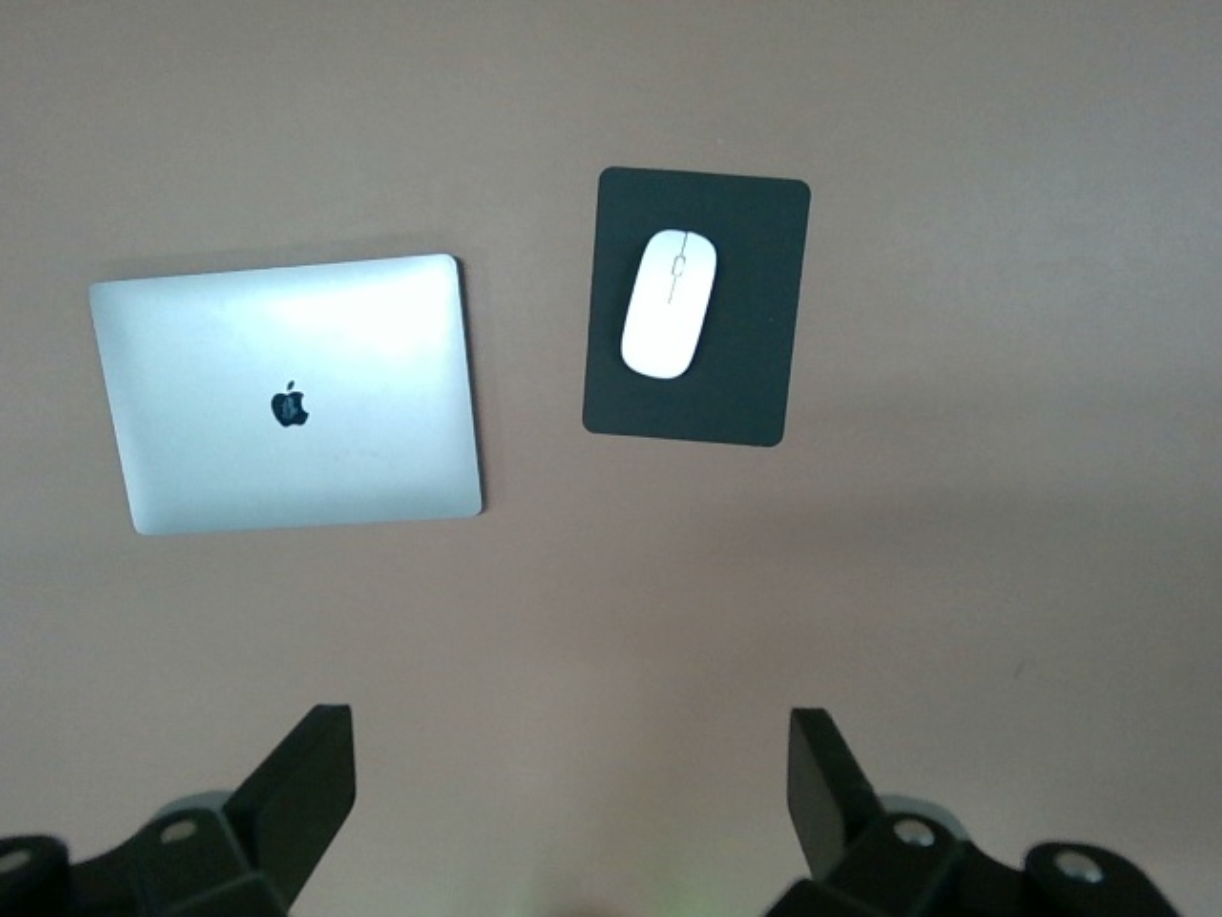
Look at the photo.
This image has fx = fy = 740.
Let me know the length of the white mouse. Report lengths in cm.
Answer: Somewhere around 11.2 centimetres.
How wide is the white mouse from the gripper's point of view? Report lengths in cm.
Answer: About 5.8 centimetres across.
what is distance of the white mouse to the camera
Report lengths in cm.
Answer: The camera is 56.4 centimetres from the white mouse.
